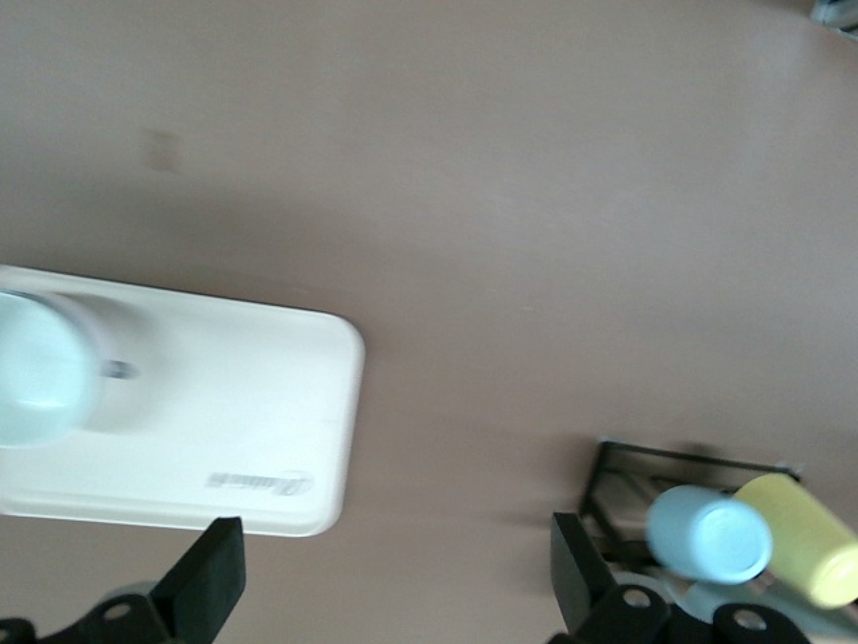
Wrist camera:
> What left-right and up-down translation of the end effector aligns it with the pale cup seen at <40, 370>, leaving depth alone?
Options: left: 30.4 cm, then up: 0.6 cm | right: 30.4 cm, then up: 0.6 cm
left: 30.4 cm, then up: 0.6 cm
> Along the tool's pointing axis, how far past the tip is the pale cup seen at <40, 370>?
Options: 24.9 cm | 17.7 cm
24.9 cm
